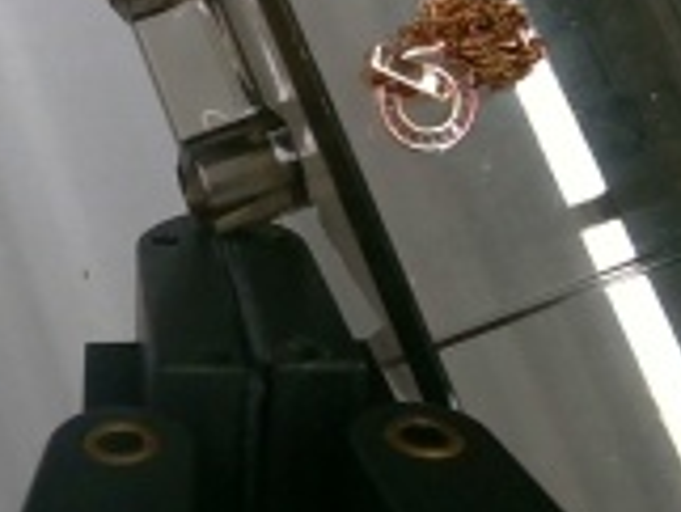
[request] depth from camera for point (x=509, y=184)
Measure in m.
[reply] Estimated at 0.193 metres.
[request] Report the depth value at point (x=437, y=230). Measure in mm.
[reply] 186 millimetres from the camera.
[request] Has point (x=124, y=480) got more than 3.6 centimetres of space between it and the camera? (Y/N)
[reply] Y.
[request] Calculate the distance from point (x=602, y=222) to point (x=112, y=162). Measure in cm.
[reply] Roughly 9.7 centimetres.
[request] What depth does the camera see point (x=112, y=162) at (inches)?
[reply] Its depth is about 6.7 inches.
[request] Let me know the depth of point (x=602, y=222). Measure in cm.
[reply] Around 19.6 centimetres.
